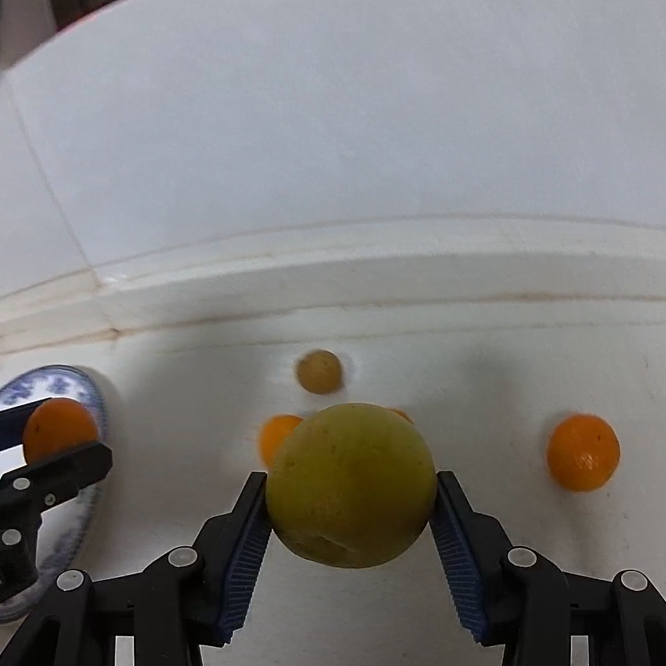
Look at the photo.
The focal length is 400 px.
teleop here, will the green fruit seen at x=350, y=484 fit between the pads at 0.02m open? Answer: No
I'm about to grab the small brownish-yellow fruit seen at x=318, y=370. How wide is it? Use meters. Number only. Answer: 0.026
What distance is there between the small brownish-yellow fruit seen at x=318, y=370 and the green fruit seen at x=350, y=484? Use meters. Number only. Answer: 0.137
